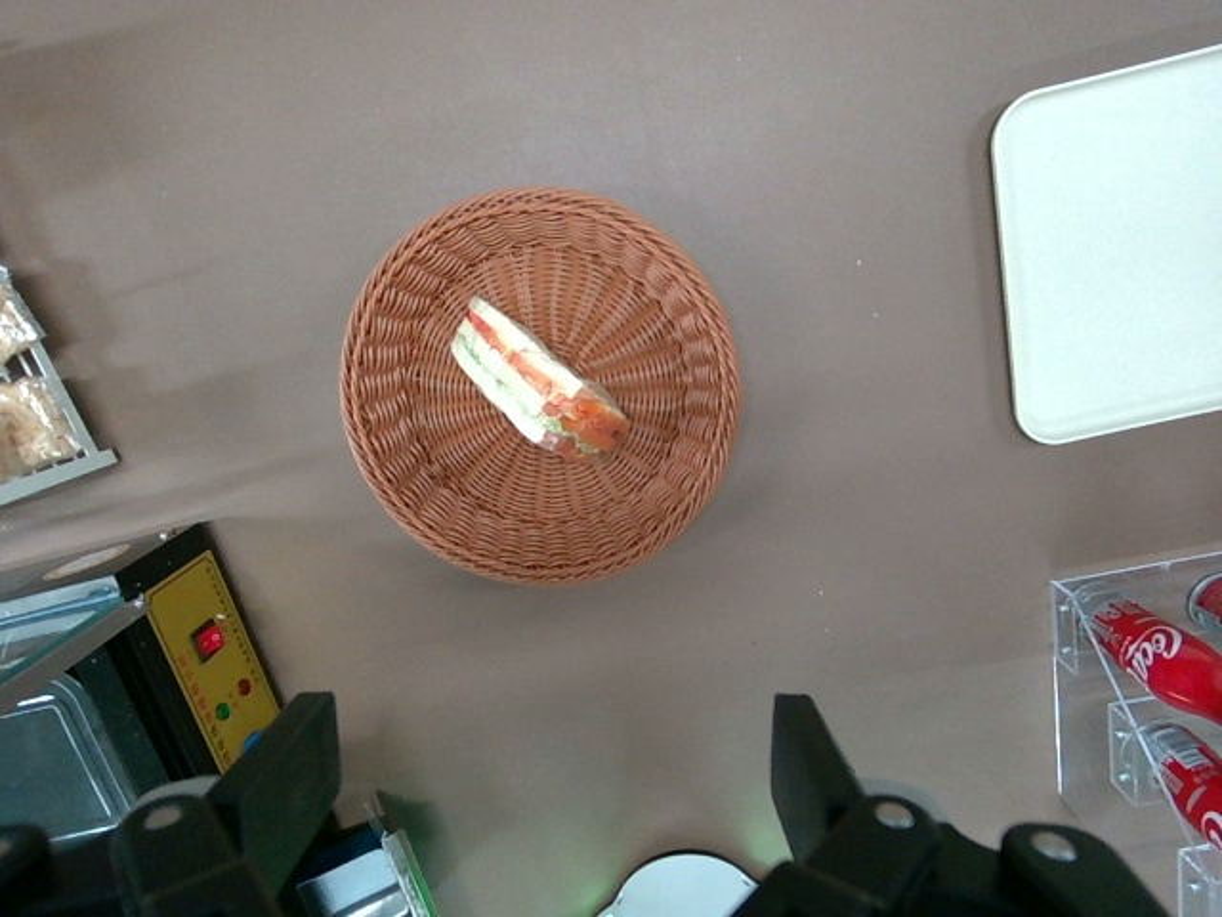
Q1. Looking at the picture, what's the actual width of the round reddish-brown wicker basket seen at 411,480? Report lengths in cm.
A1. 29.1 cm, roughly.

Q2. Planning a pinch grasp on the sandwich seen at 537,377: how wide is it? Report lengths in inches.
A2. The sandwich seen at 537,377: about 2.0 in.

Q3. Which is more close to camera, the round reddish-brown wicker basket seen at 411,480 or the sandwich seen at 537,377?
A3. The sandwich.

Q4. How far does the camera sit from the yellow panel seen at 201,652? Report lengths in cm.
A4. Close to 57.9 cm.

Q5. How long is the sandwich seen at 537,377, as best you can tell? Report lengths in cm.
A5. Looks like 14.7 cm.

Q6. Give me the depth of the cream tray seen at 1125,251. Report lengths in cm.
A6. About 55.4 cm.

